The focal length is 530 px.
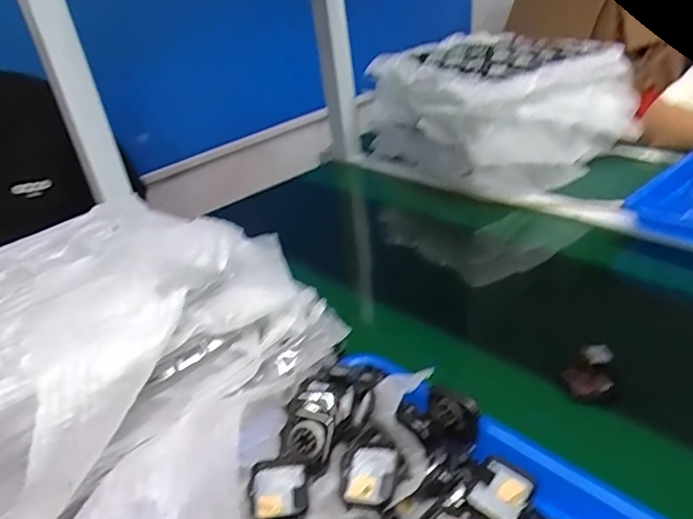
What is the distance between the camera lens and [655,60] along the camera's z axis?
163.3 centimetres

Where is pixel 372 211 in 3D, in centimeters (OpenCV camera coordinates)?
(4.9, -9.0, 99.3)

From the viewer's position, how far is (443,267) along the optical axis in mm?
948

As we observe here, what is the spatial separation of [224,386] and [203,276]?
0.277 feet

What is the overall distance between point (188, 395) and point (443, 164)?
1.816ft

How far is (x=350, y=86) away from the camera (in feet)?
3.036

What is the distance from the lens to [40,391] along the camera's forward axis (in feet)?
1.062

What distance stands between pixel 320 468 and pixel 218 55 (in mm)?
877

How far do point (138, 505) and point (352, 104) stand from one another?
0.771 m

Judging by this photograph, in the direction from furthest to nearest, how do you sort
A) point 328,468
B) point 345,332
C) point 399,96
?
1. point 399,96
2. point 345,332
3. point 328,468

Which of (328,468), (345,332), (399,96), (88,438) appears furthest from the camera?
(399,96)

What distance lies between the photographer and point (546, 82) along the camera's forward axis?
75.4 cm

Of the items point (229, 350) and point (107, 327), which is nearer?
point (107, 327)

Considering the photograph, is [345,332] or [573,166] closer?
[345,332]

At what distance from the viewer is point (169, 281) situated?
398mm

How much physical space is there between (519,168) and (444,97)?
154 mm

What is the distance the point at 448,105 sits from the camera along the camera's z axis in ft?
2.408

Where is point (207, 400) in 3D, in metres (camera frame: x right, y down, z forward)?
(-0.101, 0.103, 0.387)

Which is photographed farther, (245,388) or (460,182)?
(460,182)

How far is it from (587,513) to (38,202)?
1.021m

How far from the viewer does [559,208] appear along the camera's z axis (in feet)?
2.341

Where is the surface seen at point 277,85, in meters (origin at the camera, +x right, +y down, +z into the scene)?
(-0.173, -0.437, 1.332)

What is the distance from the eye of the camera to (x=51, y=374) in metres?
0.336
